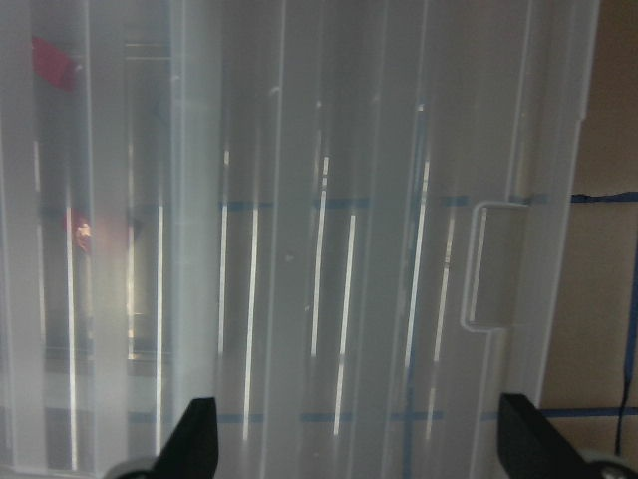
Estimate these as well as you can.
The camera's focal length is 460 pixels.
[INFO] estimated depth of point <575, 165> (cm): 46.9
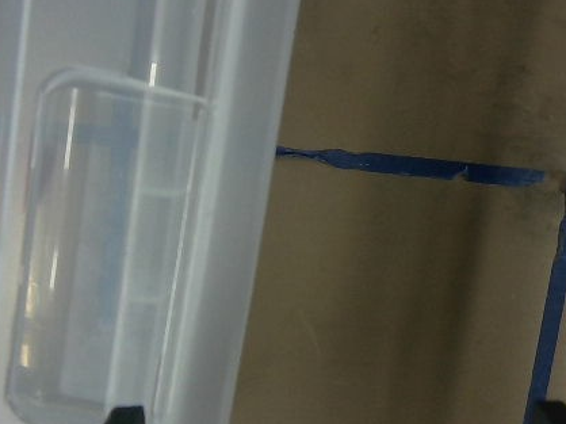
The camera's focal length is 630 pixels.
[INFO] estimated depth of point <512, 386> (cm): 34.8
